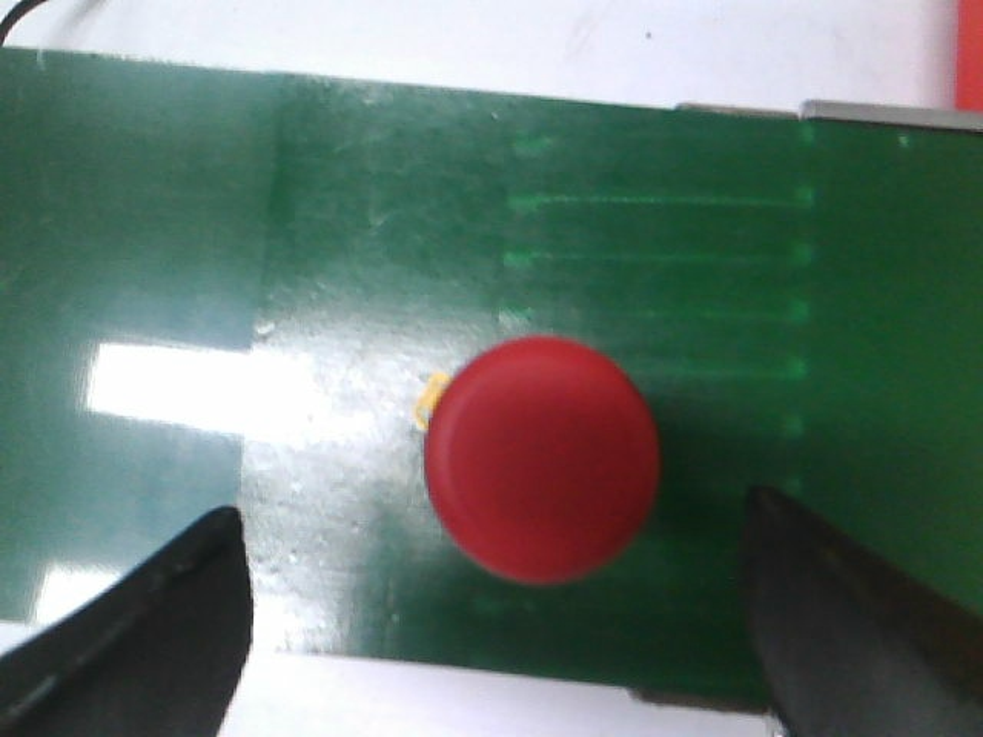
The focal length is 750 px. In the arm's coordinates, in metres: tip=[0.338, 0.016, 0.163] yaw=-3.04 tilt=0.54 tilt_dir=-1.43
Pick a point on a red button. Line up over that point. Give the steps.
Red button: at (541, 458)
Where the gripper would land: (507, 549)
Error right in the picture ≈ 0.007 m
Error up in the picture ≈ 0.015 m
Picture right, in the arm's axes = (cos(yaw), sin(yaw)) = (cos(-3.04), sin(-3.04)) = (-0.995, -0.101)
Picture up, in the arm's axes = (-sin(yaw), cos(yaw)) = (0.101, -0.995)
Move = error right * picture right + error up * picture up = 0.007 * (-0.995, -0.101) + 0.015 * (0.101, -0.995) = (-0.005, -0.016) m
Target = tip + move = (0.338, 0.016) + (-0.005, -0.016) = (0.333, 0.000) m
Length of the move = sqrt((-0.005)^2 + (-0.016)^2) = 0.017 m
Lined up before the move (within 0.02 m)? 0.017 < 0.02, so yes
